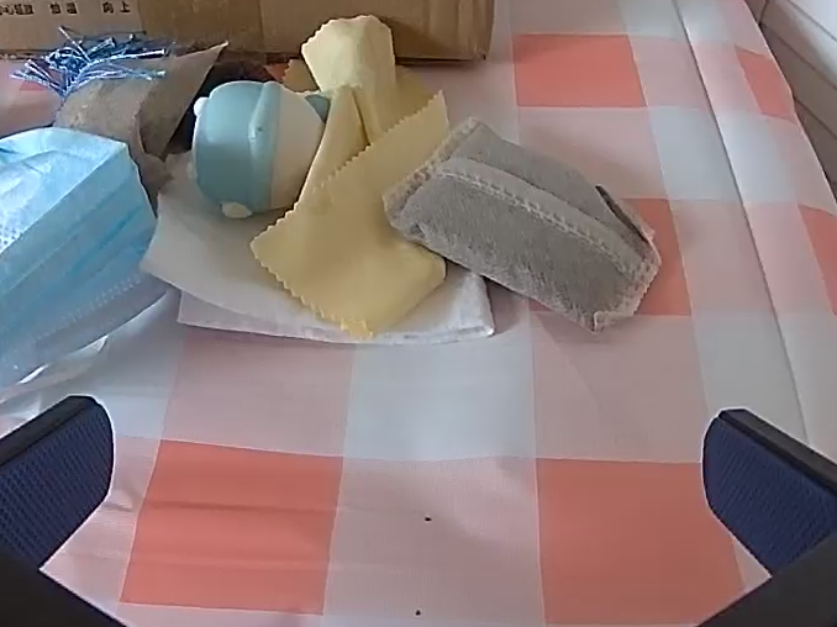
In the real world, how long is the grey pouch at (493, 206)?
1. 17 in
2. 4 in
3. 8 in
2
